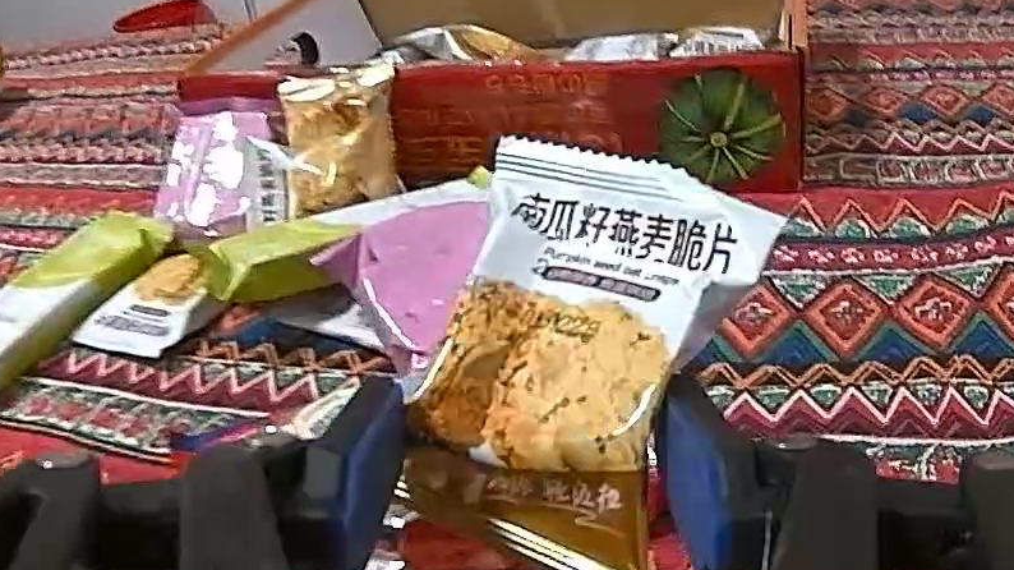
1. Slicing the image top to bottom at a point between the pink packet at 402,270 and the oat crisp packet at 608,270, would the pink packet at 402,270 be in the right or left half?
left
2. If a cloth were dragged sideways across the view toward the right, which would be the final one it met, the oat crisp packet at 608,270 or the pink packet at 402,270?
the oat crisp packet
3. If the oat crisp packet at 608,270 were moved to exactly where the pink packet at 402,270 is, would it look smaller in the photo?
yes
